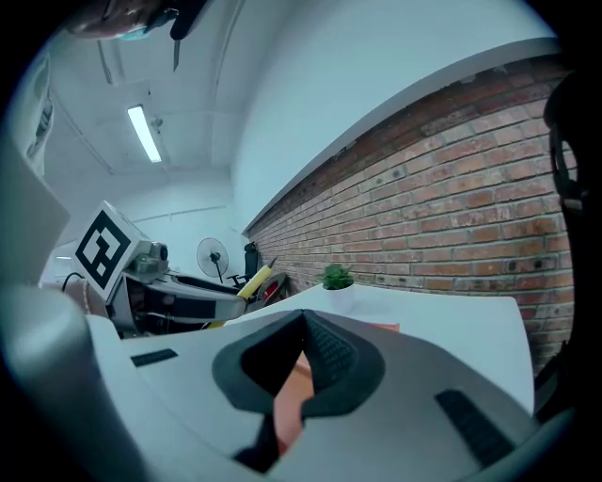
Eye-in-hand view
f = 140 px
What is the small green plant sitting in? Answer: A white pot
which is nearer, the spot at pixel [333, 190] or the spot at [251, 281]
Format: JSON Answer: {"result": "spot at [251, 281]"}
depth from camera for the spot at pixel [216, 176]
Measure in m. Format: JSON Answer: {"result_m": 2.92}
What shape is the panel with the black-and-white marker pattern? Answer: Square
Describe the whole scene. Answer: A fisheye view looks past a gripper with dark fingertips toward a white table with a small potted plant on it. A brick wall with a white section above it runs along the right side. On the left are a device with a black-and-white marker, a fan in the background and a lit ceiling light.
